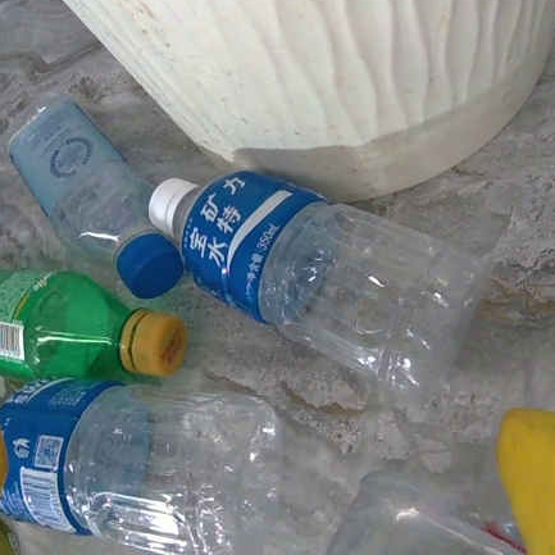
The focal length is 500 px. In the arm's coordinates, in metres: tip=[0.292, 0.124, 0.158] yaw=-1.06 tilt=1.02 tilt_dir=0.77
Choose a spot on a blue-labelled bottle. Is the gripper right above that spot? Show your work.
Blue-labelled bottle: at (363, 289)
Where the gripper would land: (382, 487)
Error right in the picture ≈ 0.012 m (measured in the arm's xy plane; from this camera angle, the point appears left of the landing spot)
Error up in the picture ≈ 0.061 m
Picture right, in the arm's axes = (cos(yaw), sin(yaw)) = (cos(-1.06), sin(-1.06)) = (0.489, -0.872)
Picture up, in the arm's axes = (-sin(yaw), cos(yaw)) = (0.872, 0.489)
Move = error right × picture right + error up × picture up = 0.012 × (0.489, -0.872) + 0.061 × (0.872, 0.489) = (0.059, 0.019) m
Target = tip + move = (0.292, 0.124) + (0.059, 0.019) = (0.351, 0.143) m
Distance to move = √(0.059² + 0.019²) = 0.062 m
Lined up (within 0.02 m)? 0.062 ≥ 0.02, so no
